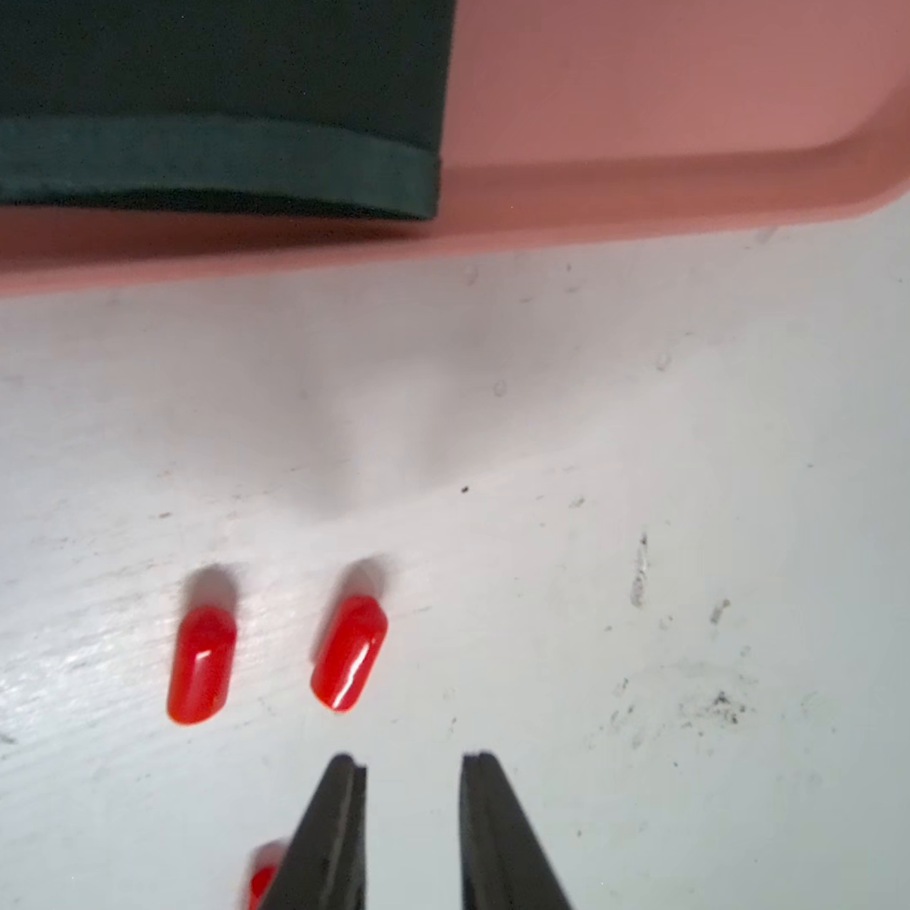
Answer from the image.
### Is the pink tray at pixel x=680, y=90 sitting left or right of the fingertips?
For alignment with the pink tray at pixel x=680, y=90, the direction of travel is right.

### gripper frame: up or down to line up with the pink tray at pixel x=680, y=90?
In the gripper's frame, the vertical direction toward the pink tray at pixel x=680, y=90 is up.

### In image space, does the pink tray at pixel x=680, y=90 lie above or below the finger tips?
The pink tray at pixel x=680, y=90 appears above the finger tips in the photo.

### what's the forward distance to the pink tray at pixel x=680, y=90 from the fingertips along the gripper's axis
The forward distance from the fingertips along the gripper's pointing direction to the pink tray at pixel x=680, y=90 is 6.0 centimetres.

